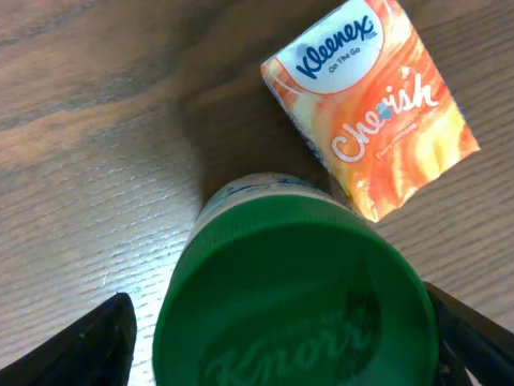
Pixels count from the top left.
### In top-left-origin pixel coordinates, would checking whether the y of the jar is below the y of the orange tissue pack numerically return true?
no

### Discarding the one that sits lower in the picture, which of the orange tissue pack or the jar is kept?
the orange tissue pack

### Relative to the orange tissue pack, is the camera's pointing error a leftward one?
yes

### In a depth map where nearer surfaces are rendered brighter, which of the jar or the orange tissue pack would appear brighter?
the jar

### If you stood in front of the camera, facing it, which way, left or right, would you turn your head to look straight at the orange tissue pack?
left

